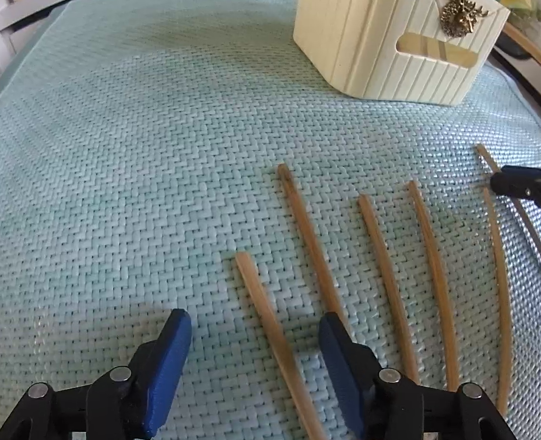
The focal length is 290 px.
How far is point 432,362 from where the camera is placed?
0.116m

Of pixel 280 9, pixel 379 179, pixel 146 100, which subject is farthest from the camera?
pixel 280 9

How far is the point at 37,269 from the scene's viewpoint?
0.120 meters

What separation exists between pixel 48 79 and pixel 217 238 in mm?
261

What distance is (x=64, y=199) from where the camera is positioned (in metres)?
0.144

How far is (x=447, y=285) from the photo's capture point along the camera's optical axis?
0.449 ft

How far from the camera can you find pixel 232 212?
0.485ft

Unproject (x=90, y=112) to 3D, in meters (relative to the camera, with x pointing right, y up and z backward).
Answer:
(-0.134, 0.085, -0.183)

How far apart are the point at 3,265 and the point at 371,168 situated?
0.764 feet

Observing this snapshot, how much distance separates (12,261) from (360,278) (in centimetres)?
19.3

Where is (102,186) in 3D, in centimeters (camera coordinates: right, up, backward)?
(-9.7, 2.1, -15.0)

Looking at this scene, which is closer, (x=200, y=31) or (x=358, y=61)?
(x=358, y=61)

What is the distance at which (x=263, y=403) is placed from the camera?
0.104 m

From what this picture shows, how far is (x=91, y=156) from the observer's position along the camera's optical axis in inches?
6.33

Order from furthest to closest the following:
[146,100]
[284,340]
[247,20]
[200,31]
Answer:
1. [247,20]
2. [200,31]
3. [146,100]
4. [284,340]

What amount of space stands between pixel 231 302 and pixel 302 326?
3.3 cm

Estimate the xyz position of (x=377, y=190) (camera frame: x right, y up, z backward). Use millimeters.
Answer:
(63, 18, -166)

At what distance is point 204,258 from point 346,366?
8.2 centimetres

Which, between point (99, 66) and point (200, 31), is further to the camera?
point (200, 31)

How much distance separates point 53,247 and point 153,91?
136 mm

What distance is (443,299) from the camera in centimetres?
12.9

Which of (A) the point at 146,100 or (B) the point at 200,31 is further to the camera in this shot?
(B) the point at 200,31

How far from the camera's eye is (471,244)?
151 millimetres
